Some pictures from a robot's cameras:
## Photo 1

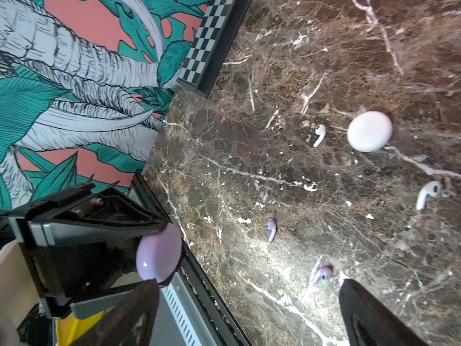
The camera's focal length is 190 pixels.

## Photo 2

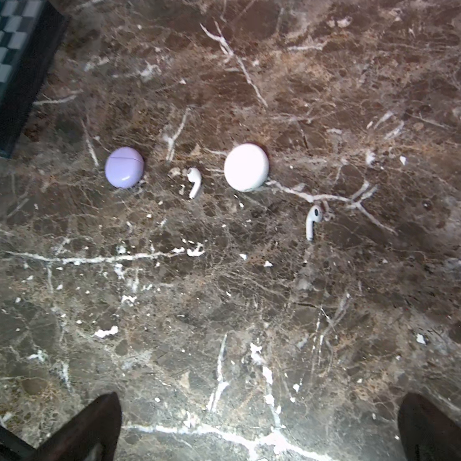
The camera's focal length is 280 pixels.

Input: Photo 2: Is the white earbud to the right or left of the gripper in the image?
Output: Right.
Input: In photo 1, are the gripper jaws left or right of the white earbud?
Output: Left.
